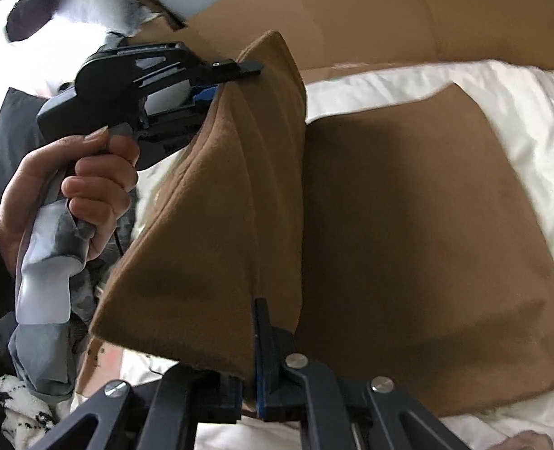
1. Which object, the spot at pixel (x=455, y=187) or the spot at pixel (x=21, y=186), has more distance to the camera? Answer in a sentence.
The spot at pixel (x=455, y=187) lies farther out.
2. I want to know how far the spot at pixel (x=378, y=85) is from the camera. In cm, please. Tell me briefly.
35.7 centimetres or so.
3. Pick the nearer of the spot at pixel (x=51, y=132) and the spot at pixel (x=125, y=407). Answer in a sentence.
The spot at pixel (x=125, y=407) sits closer.
